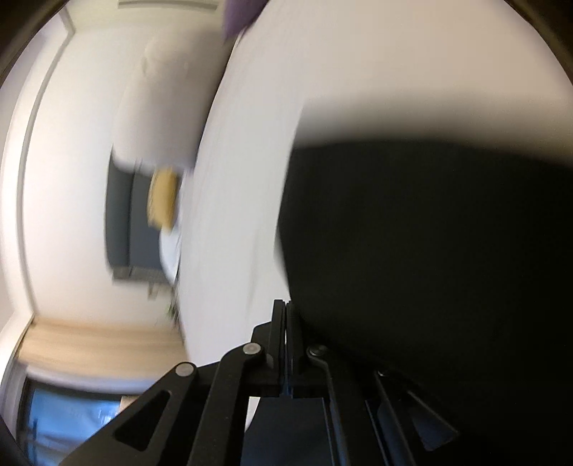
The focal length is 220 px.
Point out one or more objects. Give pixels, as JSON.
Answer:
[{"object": "pants", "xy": [429, 251]}]

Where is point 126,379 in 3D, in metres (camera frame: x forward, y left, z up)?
(1.236, 1.335, -1.104)

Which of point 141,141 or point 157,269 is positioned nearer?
point 141,141

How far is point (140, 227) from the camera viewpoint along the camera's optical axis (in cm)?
169.1

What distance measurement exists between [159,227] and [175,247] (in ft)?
1.91

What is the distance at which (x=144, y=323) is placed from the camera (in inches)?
80.59

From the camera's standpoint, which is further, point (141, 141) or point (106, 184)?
point (106, 184)

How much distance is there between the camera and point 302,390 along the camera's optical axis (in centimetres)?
6.5

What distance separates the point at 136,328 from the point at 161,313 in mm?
367

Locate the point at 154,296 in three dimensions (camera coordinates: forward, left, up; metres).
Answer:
(2.053, 1.415, -0.521)

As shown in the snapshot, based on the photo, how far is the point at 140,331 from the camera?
192.0cm

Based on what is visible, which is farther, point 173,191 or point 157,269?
point 157,269

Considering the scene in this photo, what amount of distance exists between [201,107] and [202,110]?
15 millimetres

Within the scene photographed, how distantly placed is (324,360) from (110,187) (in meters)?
2.22

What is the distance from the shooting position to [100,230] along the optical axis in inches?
63.04

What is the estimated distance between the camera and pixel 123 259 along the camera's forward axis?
1704 mm

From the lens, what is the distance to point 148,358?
1.56m

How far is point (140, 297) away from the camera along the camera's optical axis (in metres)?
1.98
